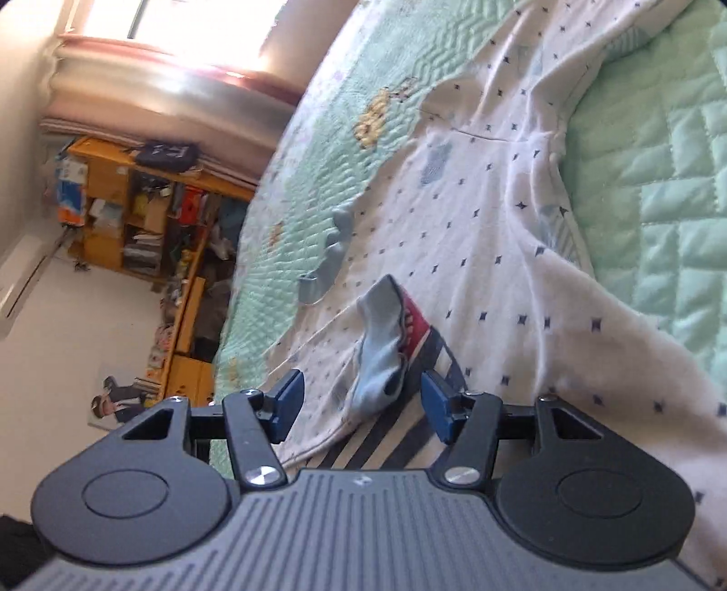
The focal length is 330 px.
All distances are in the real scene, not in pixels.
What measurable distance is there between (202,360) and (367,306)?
5.486 feet

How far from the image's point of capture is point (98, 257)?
206.6 centimetres

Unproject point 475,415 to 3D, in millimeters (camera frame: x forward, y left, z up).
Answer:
(79, -28, -30)

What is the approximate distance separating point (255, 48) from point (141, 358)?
2.183 metres

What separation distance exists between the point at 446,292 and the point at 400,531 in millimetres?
123

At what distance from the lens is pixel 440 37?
243 mm

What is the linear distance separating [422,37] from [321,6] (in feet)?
6.662

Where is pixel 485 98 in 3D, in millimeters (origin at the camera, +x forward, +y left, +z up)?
(157, -67, 108)

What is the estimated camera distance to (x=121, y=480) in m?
0.044

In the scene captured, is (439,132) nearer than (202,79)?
Yes

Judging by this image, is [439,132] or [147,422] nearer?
[147,422]

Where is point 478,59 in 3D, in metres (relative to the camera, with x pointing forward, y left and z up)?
(0.178, -0.077, 0.158)

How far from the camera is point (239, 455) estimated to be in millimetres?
62

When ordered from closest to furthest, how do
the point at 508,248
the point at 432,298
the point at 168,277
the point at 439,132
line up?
the point at 508,248 < the point at 432,298 < the point at 439,132 < the point at 168,277

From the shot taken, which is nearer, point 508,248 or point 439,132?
point 508,248

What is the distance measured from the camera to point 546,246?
0.099 meters

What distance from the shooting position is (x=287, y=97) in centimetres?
190.9

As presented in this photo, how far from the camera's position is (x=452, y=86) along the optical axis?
19.1cm

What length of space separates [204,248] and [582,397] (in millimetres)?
2395

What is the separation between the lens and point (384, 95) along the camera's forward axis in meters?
0.329

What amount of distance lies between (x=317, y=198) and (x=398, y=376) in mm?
332

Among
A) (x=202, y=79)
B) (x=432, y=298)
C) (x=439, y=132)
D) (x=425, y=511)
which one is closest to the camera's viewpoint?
(x=425, y=511)

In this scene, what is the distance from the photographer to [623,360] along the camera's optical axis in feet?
0.227
